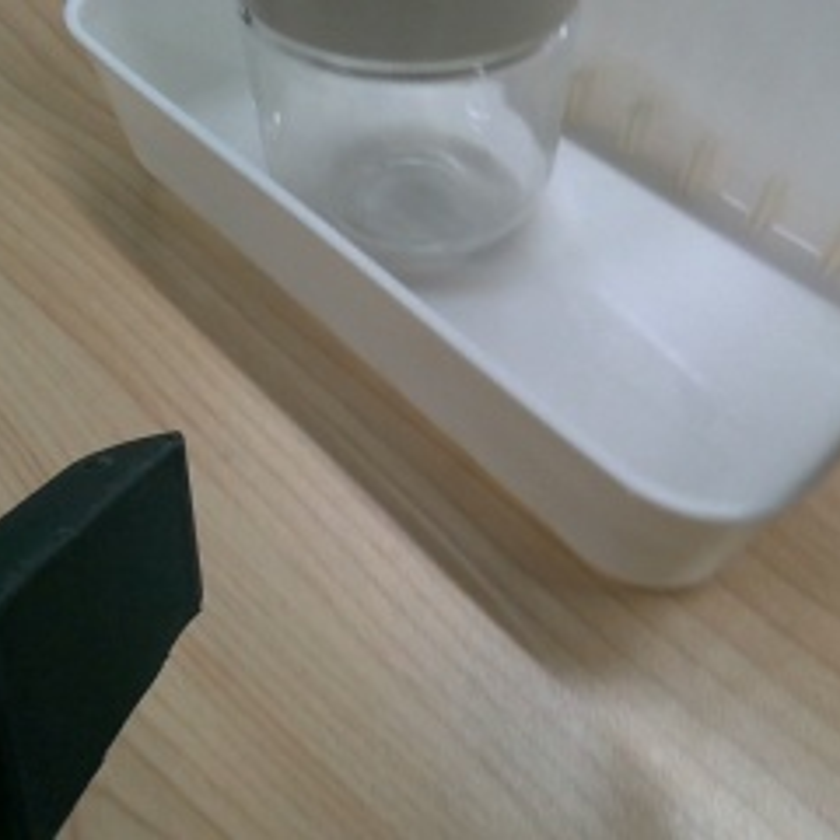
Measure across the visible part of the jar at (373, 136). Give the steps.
True size ≈ 7.6 cm
Edge pixels: (260, 136), (558, 136)
Size in the image = 558 − 260 = 298 px
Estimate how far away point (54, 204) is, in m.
0.232
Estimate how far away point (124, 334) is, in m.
0.203
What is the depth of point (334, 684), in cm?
15.3
